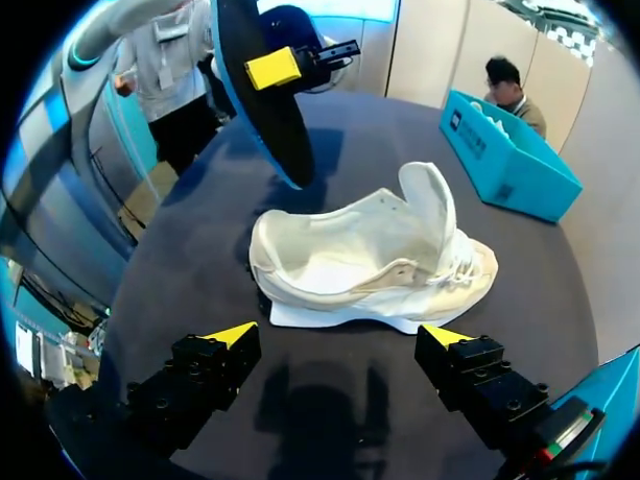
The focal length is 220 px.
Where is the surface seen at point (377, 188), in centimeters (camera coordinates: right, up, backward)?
(9.8, 9.0, -36.2)

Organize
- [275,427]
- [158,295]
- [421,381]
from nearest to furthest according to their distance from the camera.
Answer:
1. [275,427]
2. [421,381]
3. [158,295]

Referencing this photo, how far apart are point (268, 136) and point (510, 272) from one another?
0.382 metres

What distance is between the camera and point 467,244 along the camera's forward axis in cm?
18.2

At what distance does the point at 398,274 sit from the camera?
150 mm

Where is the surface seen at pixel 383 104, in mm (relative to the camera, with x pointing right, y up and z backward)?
(211, 475, -639)

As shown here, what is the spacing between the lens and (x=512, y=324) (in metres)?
0.207

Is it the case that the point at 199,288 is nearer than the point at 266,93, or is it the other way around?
the point at 266,93

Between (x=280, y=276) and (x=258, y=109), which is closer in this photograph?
(x=258, y=109)

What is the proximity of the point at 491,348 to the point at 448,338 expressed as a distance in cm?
2.1

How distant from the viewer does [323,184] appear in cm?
36.8

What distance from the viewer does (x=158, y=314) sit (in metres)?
0.231

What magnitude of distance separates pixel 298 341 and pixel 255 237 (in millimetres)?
129

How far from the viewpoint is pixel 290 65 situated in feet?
0.370

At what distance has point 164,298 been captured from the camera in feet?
0.804

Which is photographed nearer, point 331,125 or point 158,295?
point 158,295

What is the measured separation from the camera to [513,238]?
0.297m

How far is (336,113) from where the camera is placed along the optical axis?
570 mm

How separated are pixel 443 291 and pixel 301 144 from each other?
0.622 feet

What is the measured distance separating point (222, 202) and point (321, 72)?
0.264 m

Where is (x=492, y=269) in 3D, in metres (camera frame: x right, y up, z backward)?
(0.203, -0.034, -0.201)

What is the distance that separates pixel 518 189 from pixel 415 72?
1.796 metres

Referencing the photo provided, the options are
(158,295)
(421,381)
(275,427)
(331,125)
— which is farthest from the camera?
(331,125)
